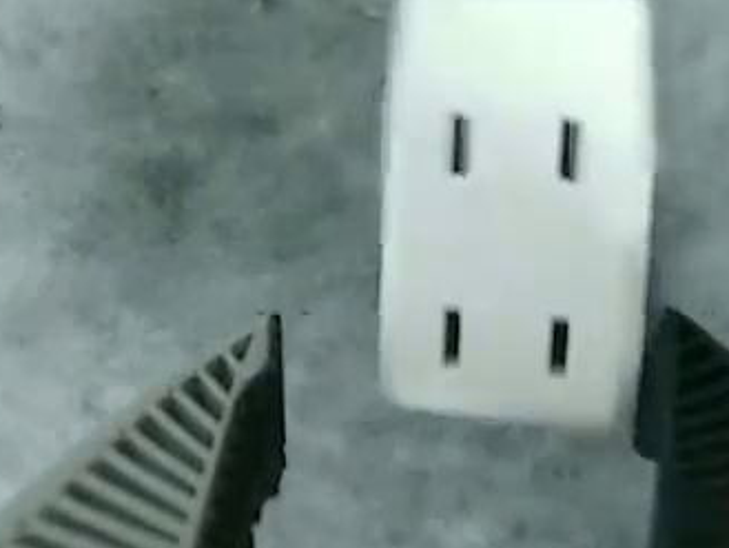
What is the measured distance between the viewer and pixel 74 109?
13.4 centimetres

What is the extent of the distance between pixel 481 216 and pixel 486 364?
0.74 inches

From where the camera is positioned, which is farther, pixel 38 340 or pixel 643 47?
pixel 38 340

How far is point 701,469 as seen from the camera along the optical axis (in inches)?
3.83

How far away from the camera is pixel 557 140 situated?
0.120m

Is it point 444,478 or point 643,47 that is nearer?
point 643,47

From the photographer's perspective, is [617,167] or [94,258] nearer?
[617,167]

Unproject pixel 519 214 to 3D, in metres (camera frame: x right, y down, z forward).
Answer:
(0.019, -0.007, 0.123)

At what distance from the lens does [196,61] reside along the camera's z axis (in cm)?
13.1

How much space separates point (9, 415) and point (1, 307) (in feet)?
0.052

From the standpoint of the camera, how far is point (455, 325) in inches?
5.02

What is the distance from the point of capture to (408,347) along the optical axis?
0.420 ft

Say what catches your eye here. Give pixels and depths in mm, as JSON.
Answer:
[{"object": "white double outlet block", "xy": [517, 196], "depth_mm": 122}]

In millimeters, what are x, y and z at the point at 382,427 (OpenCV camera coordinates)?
(2, 20, 137)

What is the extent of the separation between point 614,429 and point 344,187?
1.83 inches

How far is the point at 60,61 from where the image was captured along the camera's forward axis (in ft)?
0.437

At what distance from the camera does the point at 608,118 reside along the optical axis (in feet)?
0.387
